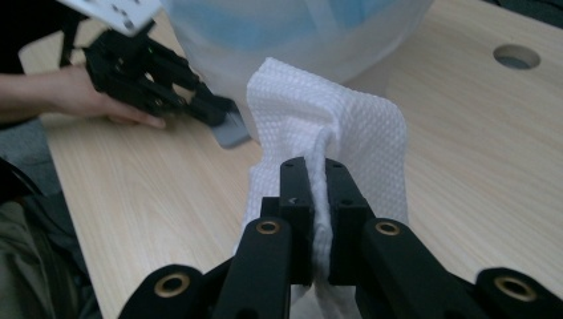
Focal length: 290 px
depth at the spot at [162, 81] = 31.9 centimetres
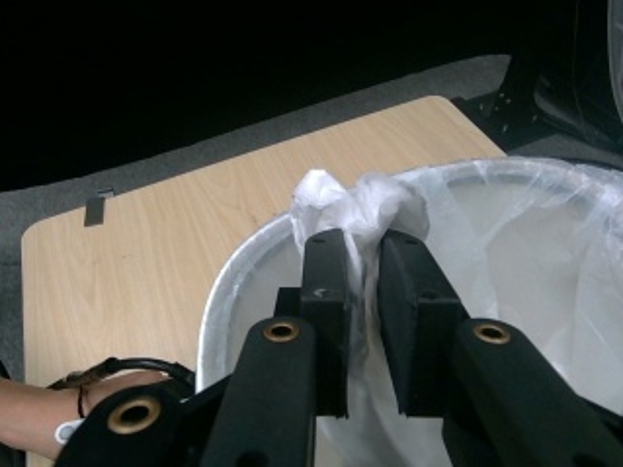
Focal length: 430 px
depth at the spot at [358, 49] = 136.3 centimetres
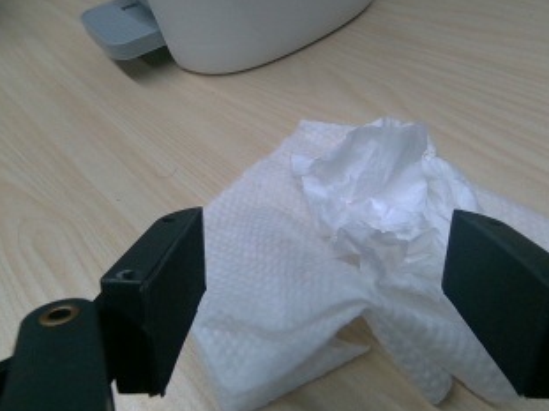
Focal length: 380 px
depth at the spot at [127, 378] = 6.9 centimetres
